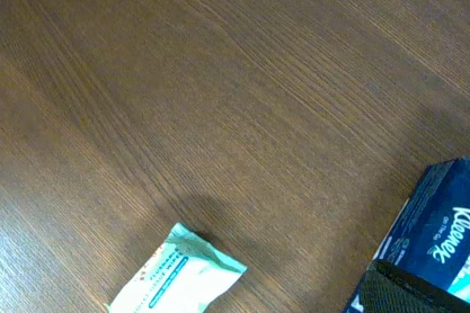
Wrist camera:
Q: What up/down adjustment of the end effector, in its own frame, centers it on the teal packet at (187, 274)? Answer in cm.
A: down 14.1 cm
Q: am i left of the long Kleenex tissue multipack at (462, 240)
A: yes
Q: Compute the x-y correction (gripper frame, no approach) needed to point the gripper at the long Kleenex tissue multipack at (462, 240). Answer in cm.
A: right 19.9 cm; down 9.7 cm
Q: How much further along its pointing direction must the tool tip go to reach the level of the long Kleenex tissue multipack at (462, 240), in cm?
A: about 13.4 cm
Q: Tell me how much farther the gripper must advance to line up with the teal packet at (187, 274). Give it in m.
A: about 0.146 m
